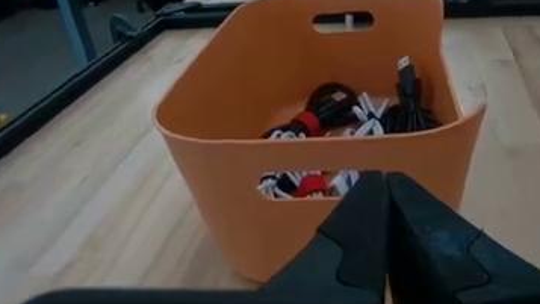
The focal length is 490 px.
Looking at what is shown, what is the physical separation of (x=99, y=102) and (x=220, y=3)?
0.351 metres

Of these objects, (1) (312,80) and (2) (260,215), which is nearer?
(2) (260,215)

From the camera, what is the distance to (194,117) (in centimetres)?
34.9

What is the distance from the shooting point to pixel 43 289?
14.37 inches

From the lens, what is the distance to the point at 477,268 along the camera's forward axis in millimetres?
63

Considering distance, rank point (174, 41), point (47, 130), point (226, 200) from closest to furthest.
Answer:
point (226, 200), point (47, 130), point (174, 41)

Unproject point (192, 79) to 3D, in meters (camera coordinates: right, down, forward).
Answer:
(-0.053, -0.051, 0.352)

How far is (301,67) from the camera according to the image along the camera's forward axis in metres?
0.500

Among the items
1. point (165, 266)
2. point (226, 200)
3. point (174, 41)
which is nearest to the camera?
point (226, 200)

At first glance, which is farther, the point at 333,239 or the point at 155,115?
the point at 155,115

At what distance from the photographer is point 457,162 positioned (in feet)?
0.797

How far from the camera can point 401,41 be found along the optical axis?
45.5cm

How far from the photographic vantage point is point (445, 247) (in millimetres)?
69

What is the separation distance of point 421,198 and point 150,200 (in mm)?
368

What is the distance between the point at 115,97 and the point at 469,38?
469 millimetres

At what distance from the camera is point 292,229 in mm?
293

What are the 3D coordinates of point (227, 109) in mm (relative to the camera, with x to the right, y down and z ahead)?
(-33, -35, 411)

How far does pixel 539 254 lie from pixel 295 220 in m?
0.167

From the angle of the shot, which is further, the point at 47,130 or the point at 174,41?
the point at 174,41

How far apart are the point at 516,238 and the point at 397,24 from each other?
228 millimetres

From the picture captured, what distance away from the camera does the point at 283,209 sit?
0.282 m

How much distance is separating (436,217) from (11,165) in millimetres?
523

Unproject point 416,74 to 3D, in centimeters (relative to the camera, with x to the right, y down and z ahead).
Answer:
(13.7, -7.2, 44.0)
